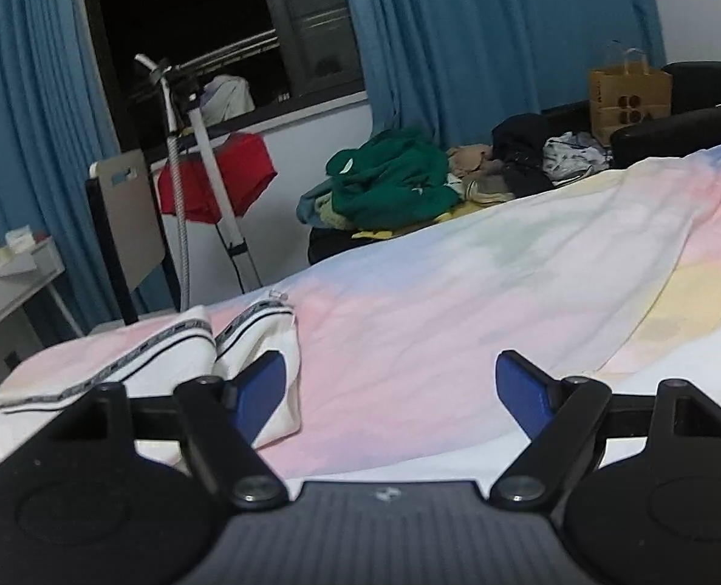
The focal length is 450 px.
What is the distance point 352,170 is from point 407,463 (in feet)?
4.004

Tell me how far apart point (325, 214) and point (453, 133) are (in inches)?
23.84

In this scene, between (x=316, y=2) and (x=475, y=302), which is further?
(x=316, y=2)

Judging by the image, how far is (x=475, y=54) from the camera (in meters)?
1.521

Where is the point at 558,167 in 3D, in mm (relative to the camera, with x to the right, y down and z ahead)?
(585, -367, 1213)

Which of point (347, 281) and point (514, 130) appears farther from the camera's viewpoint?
point (514, 130)

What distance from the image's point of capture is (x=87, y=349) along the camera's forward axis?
58.6 centimetres

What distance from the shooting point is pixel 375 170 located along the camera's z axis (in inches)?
52.77

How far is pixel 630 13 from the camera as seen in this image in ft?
4.683

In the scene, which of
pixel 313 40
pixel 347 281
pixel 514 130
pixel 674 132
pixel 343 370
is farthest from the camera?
pixel 313 40

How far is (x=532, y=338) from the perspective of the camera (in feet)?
1.250

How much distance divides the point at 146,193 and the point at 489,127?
1271 mm

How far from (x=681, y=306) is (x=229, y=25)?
2.084m

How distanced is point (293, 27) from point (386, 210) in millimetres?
1099

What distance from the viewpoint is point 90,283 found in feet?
6.122

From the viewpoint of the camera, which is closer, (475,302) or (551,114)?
(475,302)

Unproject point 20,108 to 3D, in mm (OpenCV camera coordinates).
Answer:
(-1716, -859, 1631)

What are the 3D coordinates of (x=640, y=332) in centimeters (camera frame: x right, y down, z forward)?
(24.2, 3.9, 33.9)

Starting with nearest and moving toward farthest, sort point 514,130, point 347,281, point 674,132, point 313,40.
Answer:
point 347,281 → point 674,132 → point 514,130 → point 313,40

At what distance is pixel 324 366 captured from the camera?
437mm

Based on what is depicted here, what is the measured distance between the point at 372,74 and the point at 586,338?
144.9 centimetres

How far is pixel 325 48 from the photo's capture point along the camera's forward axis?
175.3 centimetres

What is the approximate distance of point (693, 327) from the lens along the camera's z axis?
1.040ft
